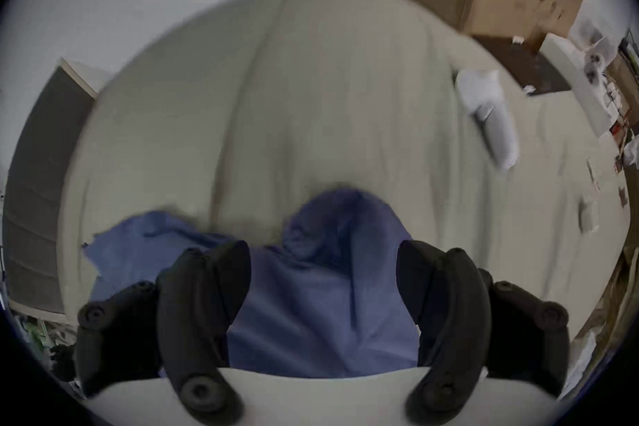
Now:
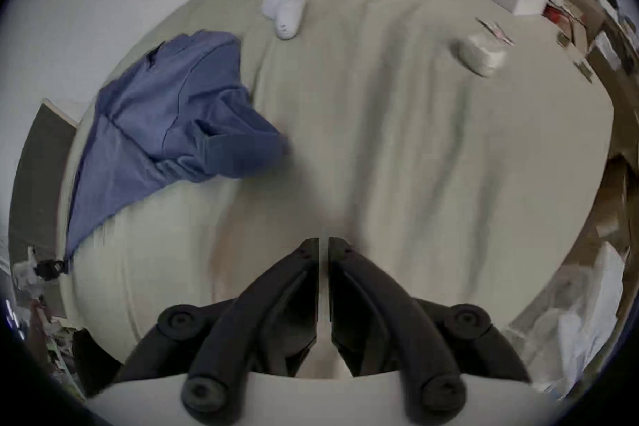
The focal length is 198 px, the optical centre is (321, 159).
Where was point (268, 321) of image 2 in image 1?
on the gripper
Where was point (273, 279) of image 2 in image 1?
on the gripper
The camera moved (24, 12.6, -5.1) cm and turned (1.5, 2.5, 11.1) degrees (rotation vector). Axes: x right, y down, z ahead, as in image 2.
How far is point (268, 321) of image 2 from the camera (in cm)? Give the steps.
In image 1: it moves with the camera, so can't triangulate
Depth ≈ 4.7 cm
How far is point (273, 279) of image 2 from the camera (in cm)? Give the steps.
In image 1: it moves with the camera, so can't triangulate
Depth ≈ 6.9 cm
